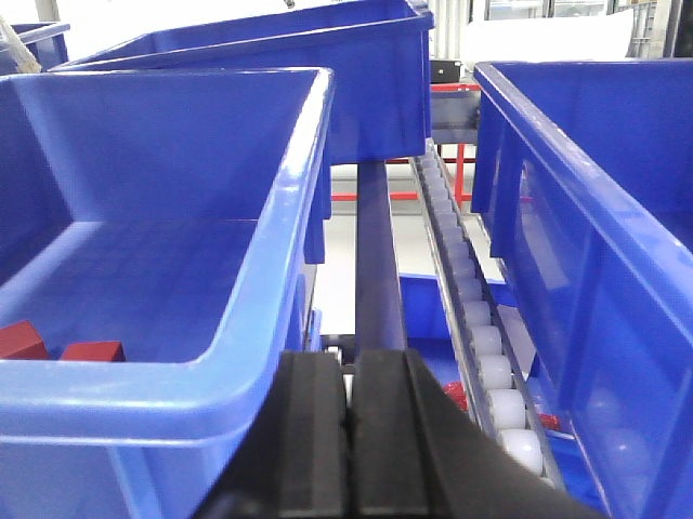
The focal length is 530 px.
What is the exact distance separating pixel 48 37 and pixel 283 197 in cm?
83.2

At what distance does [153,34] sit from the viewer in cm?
91.6

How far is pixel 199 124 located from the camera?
564 mm

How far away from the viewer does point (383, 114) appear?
67.8 centimetres

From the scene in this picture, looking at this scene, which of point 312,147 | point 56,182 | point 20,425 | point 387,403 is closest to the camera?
point 387,403

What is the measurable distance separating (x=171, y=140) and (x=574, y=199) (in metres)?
0.429

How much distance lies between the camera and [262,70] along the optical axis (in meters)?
0.540

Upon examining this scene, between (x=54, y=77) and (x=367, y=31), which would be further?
(x=367, y=31)

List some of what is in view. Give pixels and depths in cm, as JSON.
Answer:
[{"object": "blue bin", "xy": [270, 238], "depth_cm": 20.9}]

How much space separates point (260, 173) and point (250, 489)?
1.737 feet

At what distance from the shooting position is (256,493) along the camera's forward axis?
0.231 ft

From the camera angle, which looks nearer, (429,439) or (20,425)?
(429,439)

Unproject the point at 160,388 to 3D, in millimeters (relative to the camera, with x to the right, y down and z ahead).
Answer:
(-44, 35, 129)

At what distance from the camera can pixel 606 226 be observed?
0.815 feet

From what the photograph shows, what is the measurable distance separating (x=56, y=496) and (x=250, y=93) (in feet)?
1.492

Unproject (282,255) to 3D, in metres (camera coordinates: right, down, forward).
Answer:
(-0.023, 0.005, 0.196)

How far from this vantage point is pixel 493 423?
374 mm

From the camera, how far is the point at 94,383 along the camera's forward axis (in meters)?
0.130
